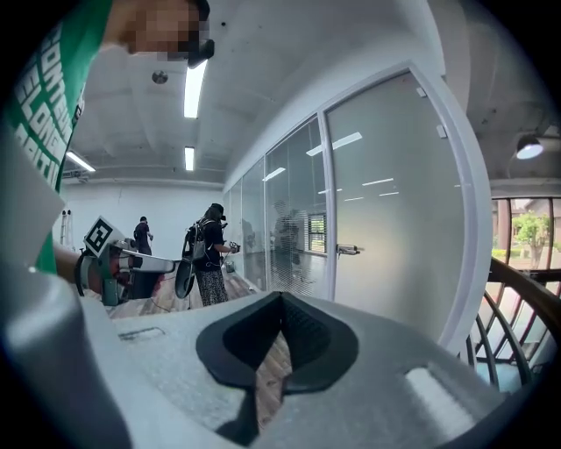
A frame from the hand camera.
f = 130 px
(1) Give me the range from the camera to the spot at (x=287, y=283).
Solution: 156.9 cm.
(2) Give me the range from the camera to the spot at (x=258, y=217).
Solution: 214.8 cm.
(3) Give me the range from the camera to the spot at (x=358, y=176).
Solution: 86.0 cm.
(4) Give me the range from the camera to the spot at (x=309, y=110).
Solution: 112.9 cm.
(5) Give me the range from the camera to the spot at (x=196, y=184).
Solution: 400.9 cm.
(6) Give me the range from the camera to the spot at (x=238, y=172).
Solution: 298.3 cm.
